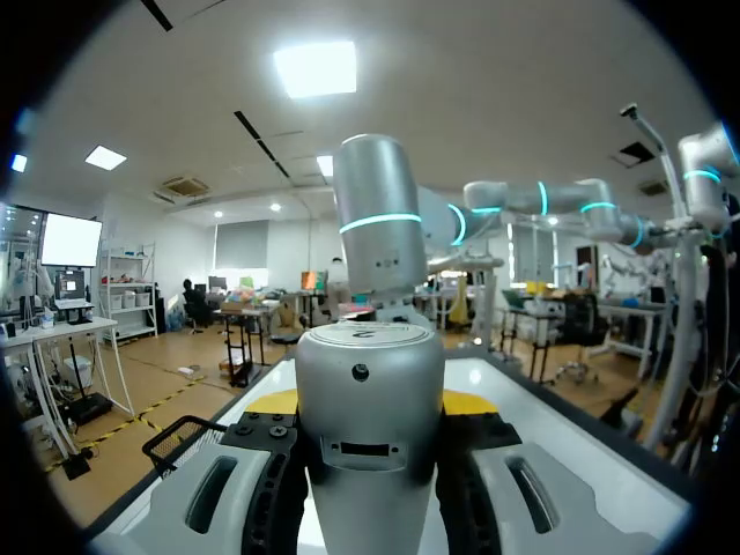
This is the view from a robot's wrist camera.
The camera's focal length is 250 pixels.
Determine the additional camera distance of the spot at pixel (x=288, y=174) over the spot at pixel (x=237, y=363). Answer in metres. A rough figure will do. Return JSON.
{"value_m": 1.1}
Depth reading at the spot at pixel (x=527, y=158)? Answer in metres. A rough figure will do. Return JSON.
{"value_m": 2.5}
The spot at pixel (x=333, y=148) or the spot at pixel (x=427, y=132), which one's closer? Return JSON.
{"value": "spot at pixel (x=427, y=132)"}
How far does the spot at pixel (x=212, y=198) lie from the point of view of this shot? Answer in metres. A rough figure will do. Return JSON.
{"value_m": 3.7}
